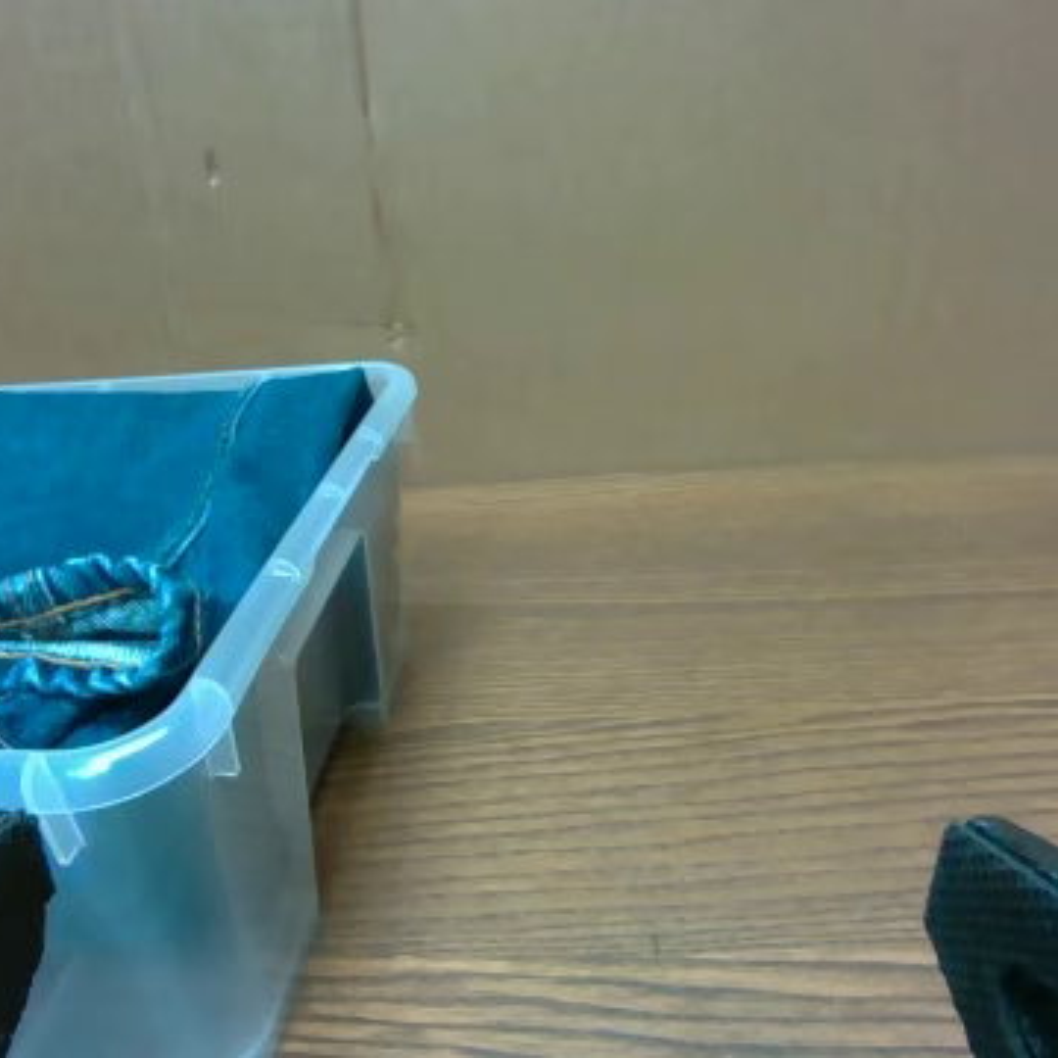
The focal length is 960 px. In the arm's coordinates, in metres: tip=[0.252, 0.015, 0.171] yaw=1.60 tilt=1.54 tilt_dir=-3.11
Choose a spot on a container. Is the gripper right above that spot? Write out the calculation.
Container: at (233, 733)
Spot straight below the gripper: below the picture
Gap right in the picture ≈ -0.069 m
Gap up in the picture ≈ 0.113 m
Picture right, in the arm's axes = (cos(yaw), sin(yaw)) = (cos(1.60), sin(1.60)) = (-0.029, 1.000)
Picture up, in the arm's axes = (-sin(yaw), cos(yaw)) = (-1.000, -0.029)
Move = gap right × picture right + gap up × picture up = -0.069 × (-0.029, 1.000) + 0.113 × (-1.000, -0.029) = (-0.111, -0.072) m
Target = tip + move = (0.252, 0.015) + (-0.111, -0.072) = (0.141, -0.057) m
Length of the move = √((-0.111)² + (-0.072)²) = 0.132 m
Lined up (within 0.02 m)? 0.132 ≥ 0.02, so no
